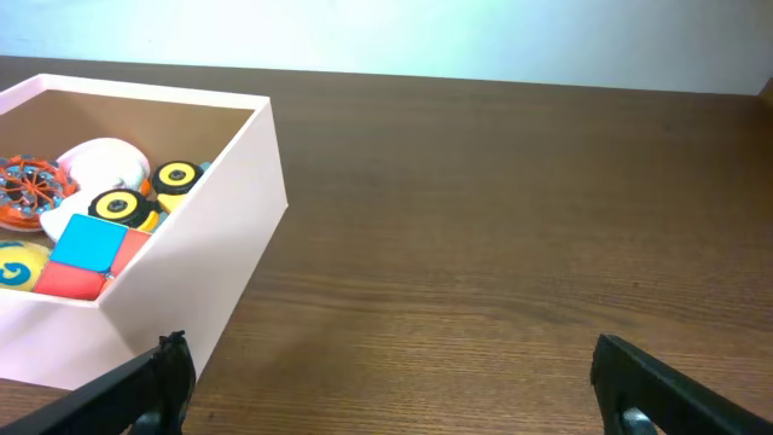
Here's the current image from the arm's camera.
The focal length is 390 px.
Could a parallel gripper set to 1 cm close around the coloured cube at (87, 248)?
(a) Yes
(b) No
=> b
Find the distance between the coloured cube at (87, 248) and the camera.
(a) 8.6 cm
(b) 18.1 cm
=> b
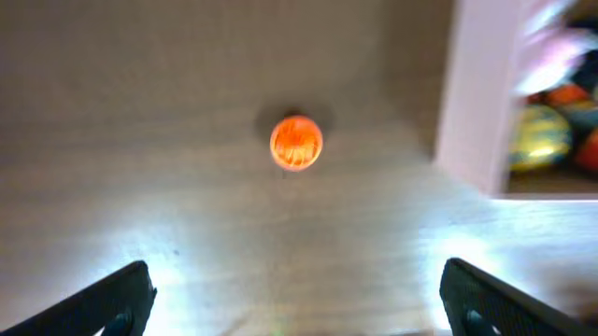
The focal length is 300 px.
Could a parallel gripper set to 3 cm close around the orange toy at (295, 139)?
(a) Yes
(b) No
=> b
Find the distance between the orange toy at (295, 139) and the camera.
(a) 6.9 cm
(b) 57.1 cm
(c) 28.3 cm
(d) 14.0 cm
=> c
